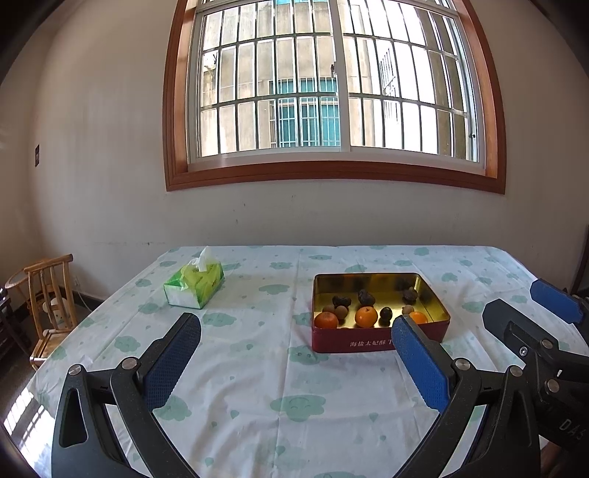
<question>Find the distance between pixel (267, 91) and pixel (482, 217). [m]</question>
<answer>1.165</answer>
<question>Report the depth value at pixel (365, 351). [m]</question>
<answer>0.323</answer>
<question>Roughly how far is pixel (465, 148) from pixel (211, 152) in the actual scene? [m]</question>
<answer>1.334</answer>
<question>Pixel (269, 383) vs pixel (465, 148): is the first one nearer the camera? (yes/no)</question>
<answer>Yes</answer>
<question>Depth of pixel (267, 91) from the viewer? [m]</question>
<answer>0.891</answer>
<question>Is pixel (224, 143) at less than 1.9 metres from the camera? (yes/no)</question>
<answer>Yes</answer>
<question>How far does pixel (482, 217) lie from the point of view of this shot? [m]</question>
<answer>0.762</answer>
